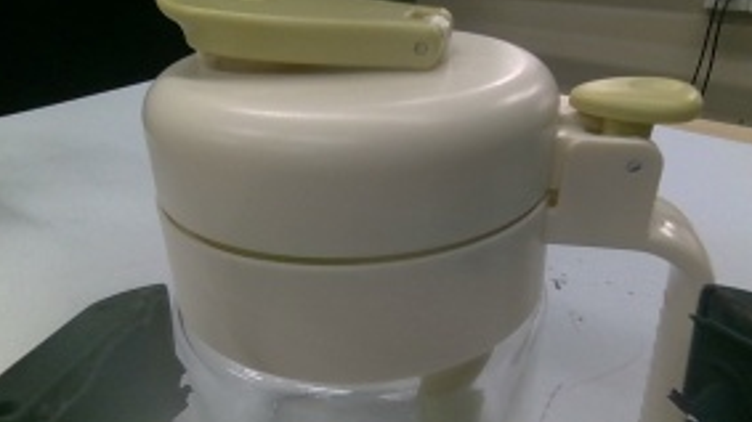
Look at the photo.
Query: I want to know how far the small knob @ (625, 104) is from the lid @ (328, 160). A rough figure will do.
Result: 5 cm
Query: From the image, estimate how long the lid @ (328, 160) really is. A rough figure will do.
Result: 7 cm
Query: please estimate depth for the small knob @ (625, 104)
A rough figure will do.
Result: 10 cm
